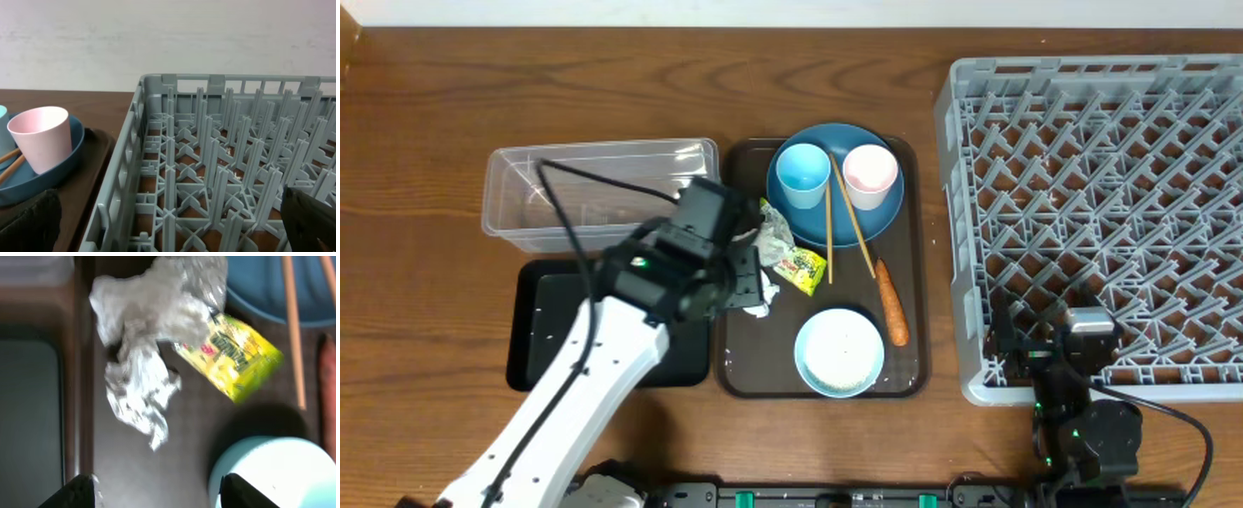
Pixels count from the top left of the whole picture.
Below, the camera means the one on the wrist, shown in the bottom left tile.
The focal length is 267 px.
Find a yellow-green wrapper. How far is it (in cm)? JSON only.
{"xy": [231, 356], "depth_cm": 21.7}
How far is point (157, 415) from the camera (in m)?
0.210
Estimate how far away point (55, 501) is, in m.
0.071
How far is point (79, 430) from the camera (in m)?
0.227
